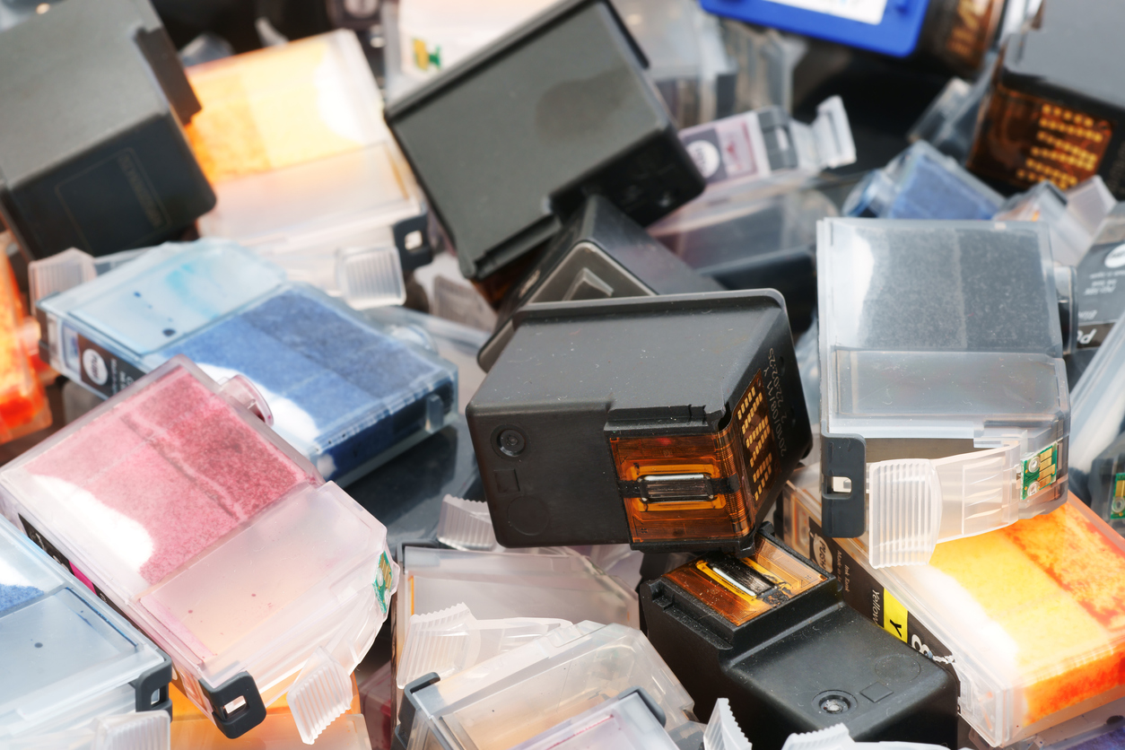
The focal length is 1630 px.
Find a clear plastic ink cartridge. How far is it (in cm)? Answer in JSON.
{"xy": [261, 344], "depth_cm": 23.5}
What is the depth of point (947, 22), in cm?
31.7
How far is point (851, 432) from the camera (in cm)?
19.8
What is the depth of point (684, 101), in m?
0.303
